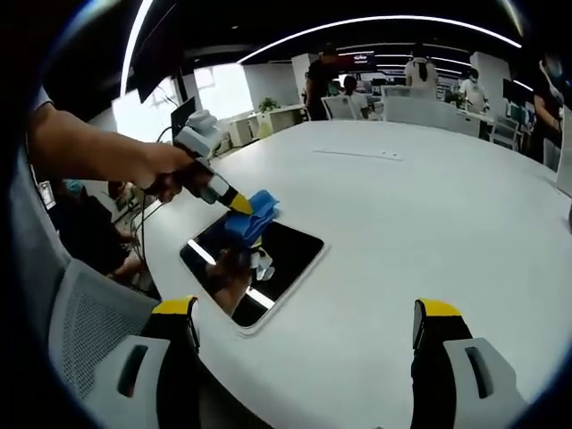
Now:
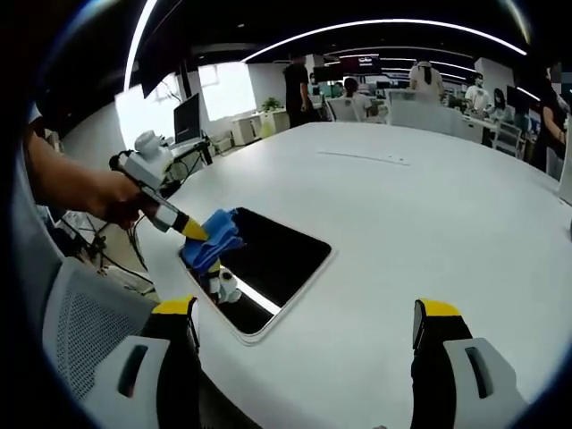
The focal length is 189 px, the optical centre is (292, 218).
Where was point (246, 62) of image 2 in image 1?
[241, 63]
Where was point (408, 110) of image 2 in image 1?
[404, 106]
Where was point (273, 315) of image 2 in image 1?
[267, 309]
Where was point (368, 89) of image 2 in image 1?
[364, 87]
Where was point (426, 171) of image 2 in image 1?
[421, 165]
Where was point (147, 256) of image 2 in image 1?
[150, 257]
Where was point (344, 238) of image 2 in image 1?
[338, 235]
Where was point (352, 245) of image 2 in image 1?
[345, 240]
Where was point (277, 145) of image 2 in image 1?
[274, 145]
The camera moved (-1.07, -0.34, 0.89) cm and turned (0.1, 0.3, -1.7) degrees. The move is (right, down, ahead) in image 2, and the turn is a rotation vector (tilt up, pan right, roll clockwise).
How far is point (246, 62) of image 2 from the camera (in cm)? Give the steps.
Match in image 1: (241, 63)
Lens distortion: too large to triangulate
Depth by eye: about 375.1 cm
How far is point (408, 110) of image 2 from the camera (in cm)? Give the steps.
Match in image 1: (404, 106)
Lens distortion: too large to triangulate
Depth by eye: about 84.9 cm
